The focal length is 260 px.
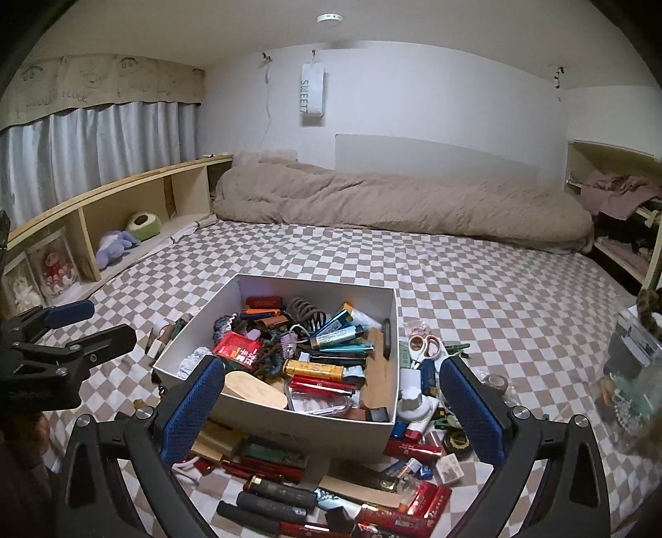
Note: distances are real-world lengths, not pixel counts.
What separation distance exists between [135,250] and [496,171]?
172.6cm

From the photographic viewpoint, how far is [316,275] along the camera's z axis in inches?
27.71

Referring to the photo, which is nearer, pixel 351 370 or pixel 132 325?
pixel 351 370

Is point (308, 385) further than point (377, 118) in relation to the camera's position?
No

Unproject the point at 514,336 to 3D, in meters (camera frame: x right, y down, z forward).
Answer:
(0.402, 0.116, 0.459)

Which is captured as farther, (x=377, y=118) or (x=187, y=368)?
(x=377, y=118)

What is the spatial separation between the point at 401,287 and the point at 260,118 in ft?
3.980

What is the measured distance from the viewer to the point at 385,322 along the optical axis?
1.443 ft

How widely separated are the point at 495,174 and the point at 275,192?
1144mm

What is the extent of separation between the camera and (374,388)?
31.8 centimetres

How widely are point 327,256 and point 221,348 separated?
0.514 m

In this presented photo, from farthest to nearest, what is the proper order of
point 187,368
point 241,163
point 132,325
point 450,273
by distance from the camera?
point 241,163
point 450,273
point 132,325
point 187,368

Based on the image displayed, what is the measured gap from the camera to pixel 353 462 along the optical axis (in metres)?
0.265

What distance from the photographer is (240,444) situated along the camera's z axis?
27.3 centimetres

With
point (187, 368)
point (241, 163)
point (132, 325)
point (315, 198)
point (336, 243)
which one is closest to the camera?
point (187, 368)

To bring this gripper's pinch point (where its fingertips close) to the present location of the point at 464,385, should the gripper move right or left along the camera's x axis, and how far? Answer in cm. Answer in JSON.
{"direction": "right", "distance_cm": 4.9}

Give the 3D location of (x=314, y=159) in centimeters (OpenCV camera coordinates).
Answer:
(-10.2, -66.2, 124.4)

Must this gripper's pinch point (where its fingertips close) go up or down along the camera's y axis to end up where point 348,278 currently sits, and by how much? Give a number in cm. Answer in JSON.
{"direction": "up", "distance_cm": 5.3}

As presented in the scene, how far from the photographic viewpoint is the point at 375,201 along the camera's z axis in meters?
1.035

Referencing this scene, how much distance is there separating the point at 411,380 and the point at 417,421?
7.2 centimetres

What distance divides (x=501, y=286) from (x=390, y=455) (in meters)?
0.604

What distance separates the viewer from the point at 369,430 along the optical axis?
0.732ft

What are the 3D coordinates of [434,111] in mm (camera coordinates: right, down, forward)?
(511, -877, 1001)

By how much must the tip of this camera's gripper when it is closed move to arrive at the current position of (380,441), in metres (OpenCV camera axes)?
(0.050, 0.133, 0.106)

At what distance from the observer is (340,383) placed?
0.993ft

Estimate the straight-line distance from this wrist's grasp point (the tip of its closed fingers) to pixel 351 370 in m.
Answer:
0.218

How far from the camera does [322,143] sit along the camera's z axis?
3.924 ft
